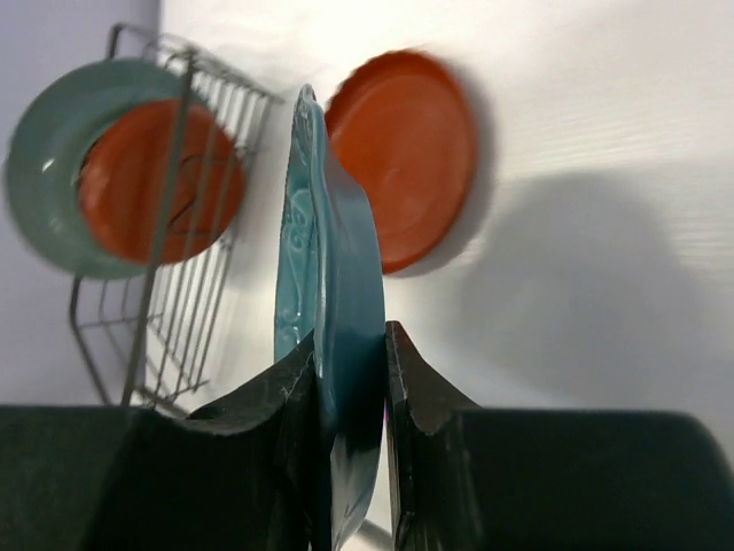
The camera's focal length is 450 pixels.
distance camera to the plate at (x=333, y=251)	10.9 cm.
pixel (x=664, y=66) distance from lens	23.0 cm.
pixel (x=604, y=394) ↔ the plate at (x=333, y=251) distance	20.6 cm.
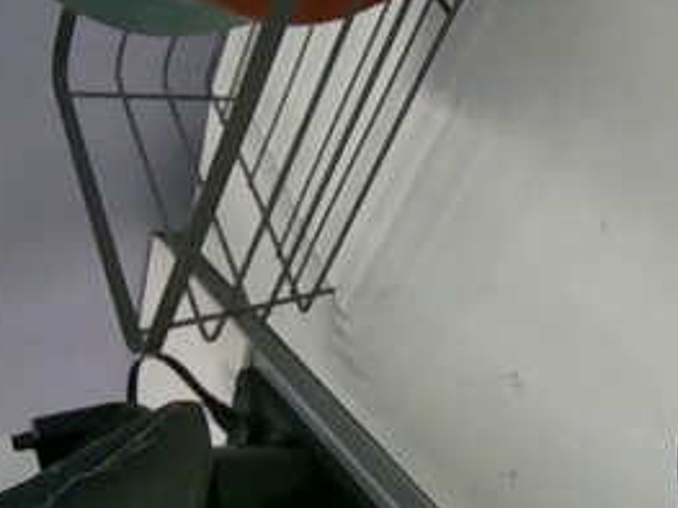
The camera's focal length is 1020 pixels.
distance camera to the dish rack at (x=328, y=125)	57.7 cm.
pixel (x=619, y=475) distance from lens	37.2 cm.
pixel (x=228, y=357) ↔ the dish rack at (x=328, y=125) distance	19.7 cm.
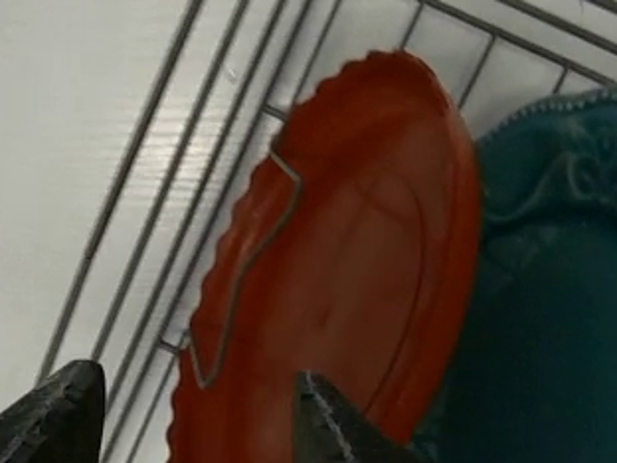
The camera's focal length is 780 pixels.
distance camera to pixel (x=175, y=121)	33.8 cm.
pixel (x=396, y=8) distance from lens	32.9 cm.
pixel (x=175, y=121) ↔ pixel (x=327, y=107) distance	8.4 cm.
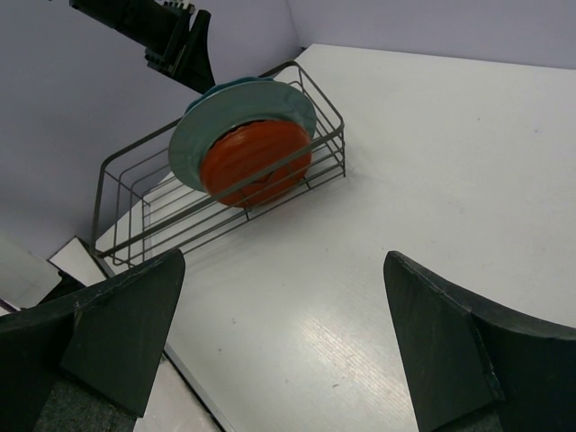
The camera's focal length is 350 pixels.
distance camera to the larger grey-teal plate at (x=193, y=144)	45.4 cm.
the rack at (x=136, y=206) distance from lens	72.5 cm.
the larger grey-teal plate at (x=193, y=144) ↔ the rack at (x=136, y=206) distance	34.3 cm.
